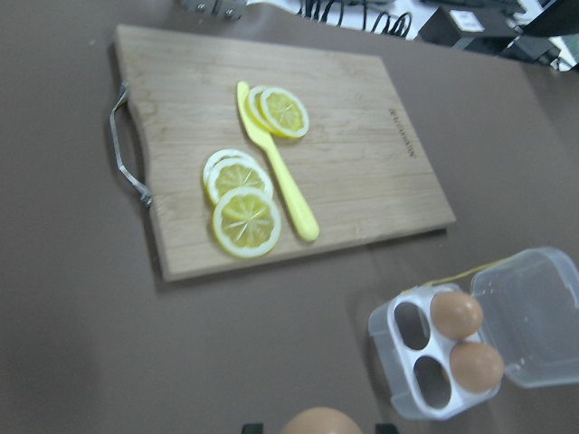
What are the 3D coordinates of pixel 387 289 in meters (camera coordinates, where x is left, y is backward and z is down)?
(-0.096, -0.412, 0.069)

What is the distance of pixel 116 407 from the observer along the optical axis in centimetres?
26.9

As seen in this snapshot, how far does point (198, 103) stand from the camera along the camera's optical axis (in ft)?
1.268

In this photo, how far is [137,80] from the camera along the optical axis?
1.207ft

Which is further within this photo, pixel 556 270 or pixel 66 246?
pixel 556 270

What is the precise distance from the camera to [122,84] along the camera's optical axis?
365mm

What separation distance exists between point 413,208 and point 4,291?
372mm

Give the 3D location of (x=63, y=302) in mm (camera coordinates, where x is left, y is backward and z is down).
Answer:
(152, -282, 56)

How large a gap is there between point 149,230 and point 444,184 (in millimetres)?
364

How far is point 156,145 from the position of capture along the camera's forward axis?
0.348 meters

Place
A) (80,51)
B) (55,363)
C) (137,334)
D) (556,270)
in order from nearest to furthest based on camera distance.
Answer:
(55,363) < (137,334) < (556,270) < (80,51)

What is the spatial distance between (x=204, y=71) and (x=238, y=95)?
4.0 cm

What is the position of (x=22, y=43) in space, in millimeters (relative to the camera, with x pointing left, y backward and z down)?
(225, -352, -148)

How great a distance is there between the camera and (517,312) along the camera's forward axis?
0.373m

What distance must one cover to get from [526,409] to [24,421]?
0.440 m

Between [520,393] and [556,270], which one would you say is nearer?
[556,270]

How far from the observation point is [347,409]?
338mm

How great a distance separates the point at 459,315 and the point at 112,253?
0.945 ft

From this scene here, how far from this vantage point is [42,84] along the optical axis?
0.345m

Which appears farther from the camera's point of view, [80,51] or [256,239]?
[80,51]

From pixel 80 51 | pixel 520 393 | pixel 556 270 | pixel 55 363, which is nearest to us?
pixel 55 363

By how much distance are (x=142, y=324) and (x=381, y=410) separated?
0.207 metres

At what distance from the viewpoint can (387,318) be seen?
357mm
